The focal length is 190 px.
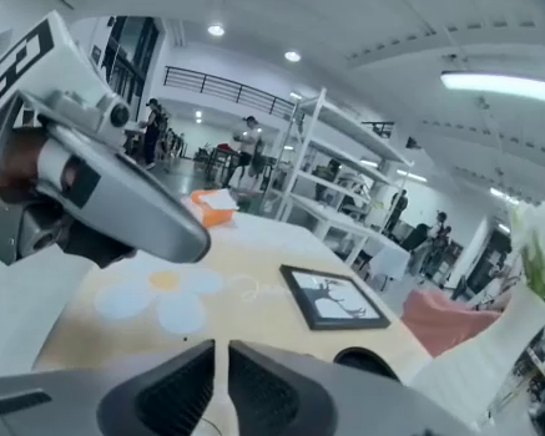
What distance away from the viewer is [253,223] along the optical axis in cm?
61.9

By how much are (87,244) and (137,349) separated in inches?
4.63

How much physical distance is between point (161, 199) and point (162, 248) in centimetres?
2.6

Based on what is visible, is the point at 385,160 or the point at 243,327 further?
the point at 385,160

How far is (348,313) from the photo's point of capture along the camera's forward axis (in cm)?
31.4

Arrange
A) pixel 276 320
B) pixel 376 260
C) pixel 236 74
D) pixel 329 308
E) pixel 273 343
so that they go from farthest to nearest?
pixel 236 74 > pixel 376 260 > pixel 329 308 > pixel 276 320 > pixel 273 343

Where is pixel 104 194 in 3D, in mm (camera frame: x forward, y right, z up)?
(68, -79, 14)

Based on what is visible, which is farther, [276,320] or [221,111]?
[221,111]

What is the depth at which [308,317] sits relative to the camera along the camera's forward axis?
0.27m

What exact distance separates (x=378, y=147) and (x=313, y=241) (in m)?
2.95

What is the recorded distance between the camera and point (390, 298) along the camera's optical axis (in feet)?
8.56

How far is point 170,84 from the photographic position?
19.458 ft

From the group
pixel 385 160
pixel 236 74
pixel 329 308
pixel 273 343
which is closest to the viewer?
pixel 273 343

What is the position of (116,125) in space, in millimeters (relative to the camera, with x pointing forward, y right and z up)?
(105, -110, 76)

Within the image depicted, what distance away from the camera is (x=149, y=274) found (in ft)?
0.74

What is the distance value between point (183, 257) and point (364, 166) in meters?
3.00

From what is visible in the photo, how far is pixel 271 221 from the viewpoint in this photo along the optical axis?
0.72m

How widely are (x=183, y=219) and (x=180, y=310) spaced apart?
166mm

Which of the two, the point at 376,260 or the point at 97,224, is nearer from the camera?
the point at 97,224

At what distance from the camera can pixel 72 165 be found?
61mm

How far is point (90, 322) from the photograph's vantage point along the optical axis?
0.389 feet

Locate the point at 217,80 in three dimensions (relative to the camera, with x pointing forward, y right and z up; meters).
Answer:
(6.345, -1.794, 5.361)

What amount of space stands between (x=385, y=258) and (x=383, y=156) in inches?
75.86
